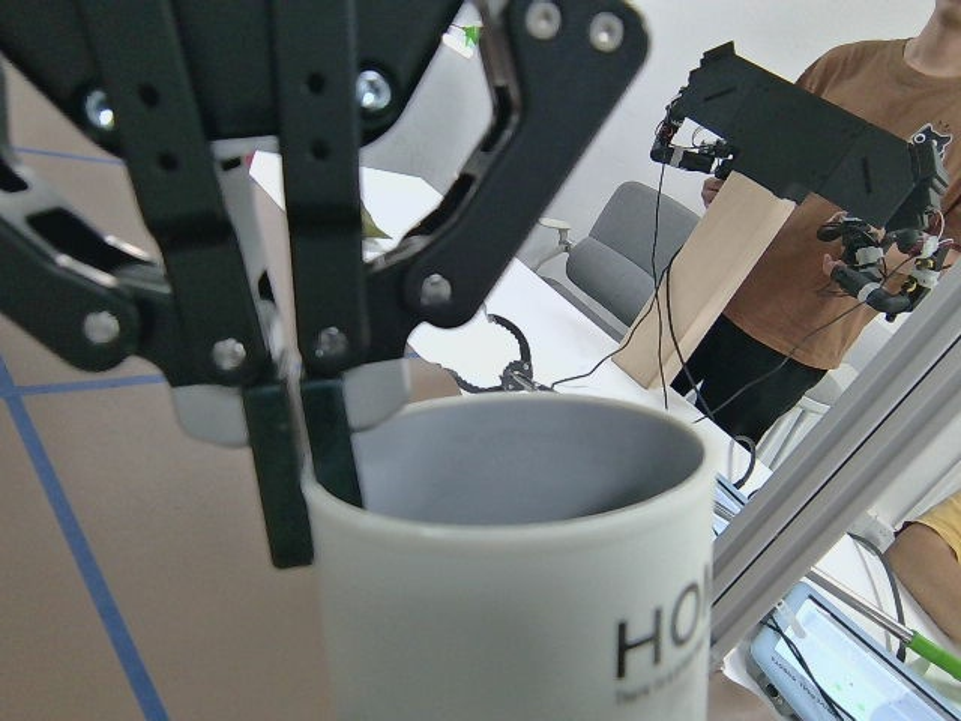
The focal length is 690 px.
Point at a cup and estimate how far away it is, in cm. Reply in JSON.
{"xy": [518, 571], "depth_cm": 10.8}
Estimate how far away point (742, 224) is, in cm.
114.3
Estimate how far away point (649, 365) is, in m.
1.26
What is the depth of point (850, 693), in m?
0.76
